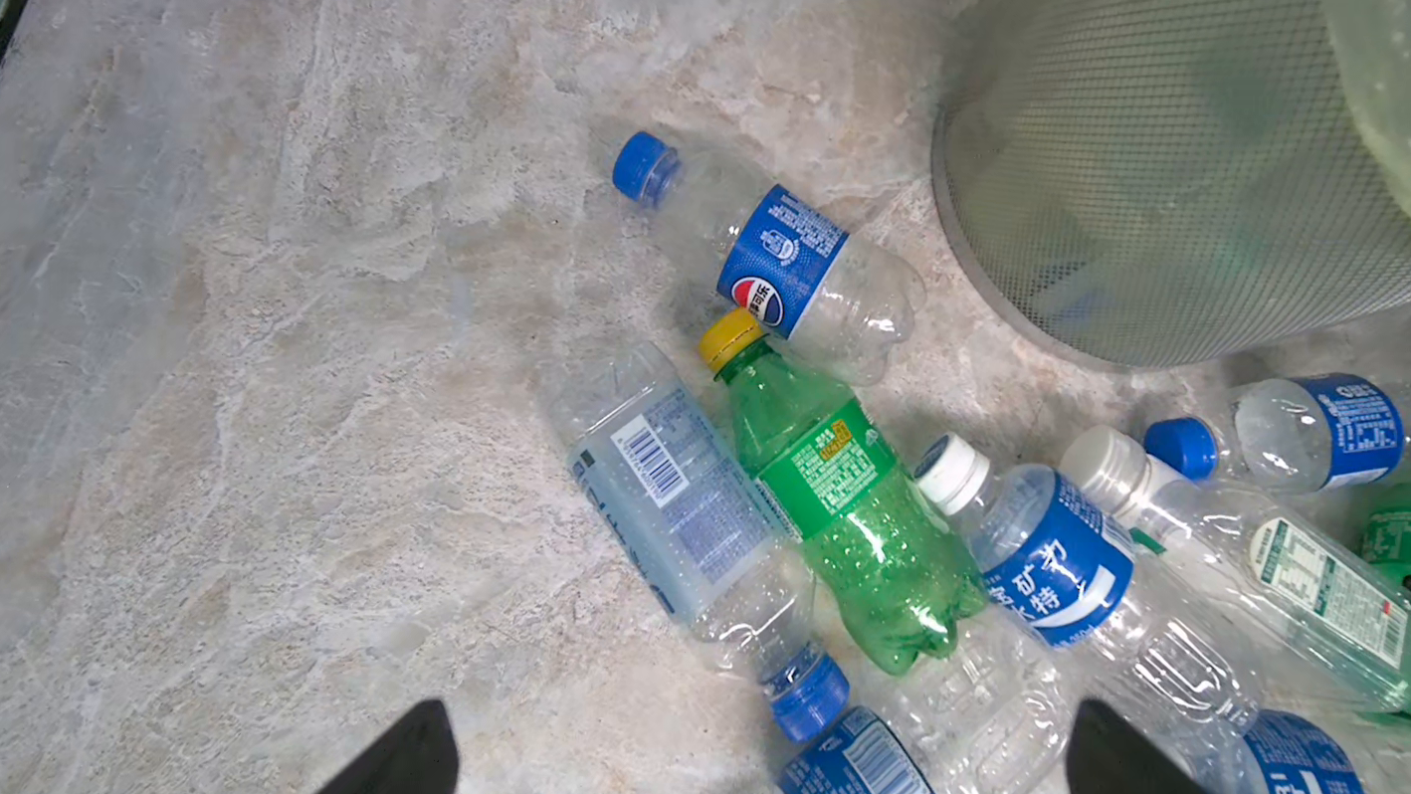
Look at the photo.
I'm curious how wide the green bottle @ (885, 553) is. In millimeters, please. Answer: about 50 millimeters
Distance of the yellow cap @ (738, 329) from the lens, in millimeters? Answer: about 298 millimeters
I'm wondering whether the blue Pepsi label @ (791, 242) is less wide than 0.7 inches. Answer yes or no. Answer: no
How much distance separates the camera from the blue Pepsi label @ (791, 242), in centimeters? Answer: about 29.8 centimeters
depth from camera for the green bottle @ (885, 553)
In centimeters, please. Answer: about 27.1 centimeters
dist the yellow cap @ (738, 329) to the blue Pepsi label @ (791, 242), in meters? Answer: about 0.043 meters
